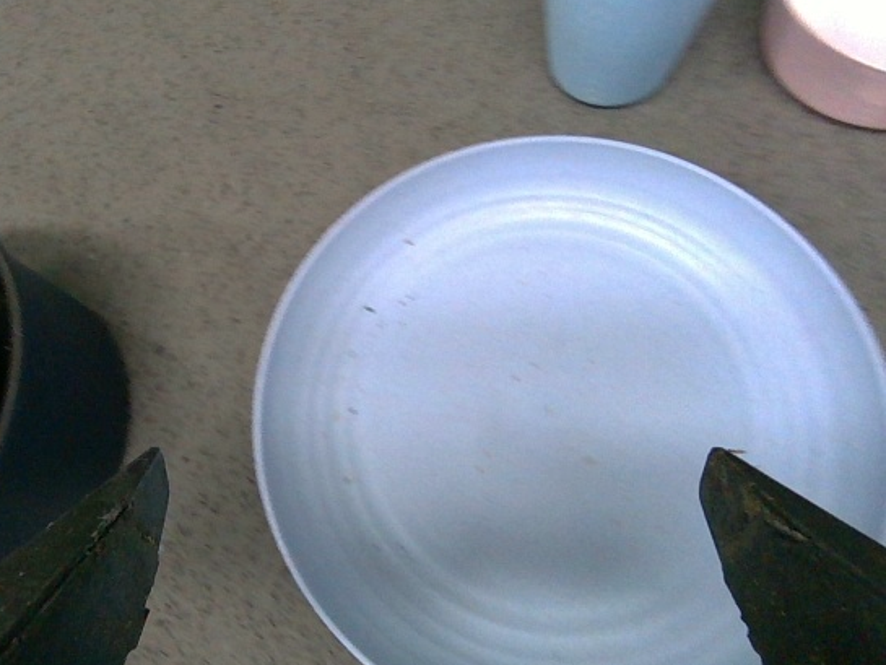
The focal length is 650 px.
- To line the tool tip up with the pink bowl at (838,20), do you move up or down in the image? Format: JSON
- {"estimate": "up"}
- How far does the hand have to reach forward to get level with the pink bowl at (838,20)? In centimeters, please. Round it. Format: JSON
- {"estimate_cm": 25}
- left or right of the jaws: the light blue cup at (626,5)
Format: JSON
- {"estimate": "right"}
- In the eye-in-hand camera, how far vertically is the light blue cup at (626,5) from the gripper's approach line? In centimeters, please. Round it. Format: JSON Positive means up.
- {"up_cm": 5}
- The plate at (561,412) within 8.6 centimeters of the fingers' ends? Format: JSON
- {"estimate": false}
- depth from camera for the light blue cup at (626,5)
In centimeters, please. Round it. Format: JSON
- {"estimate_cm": 24}
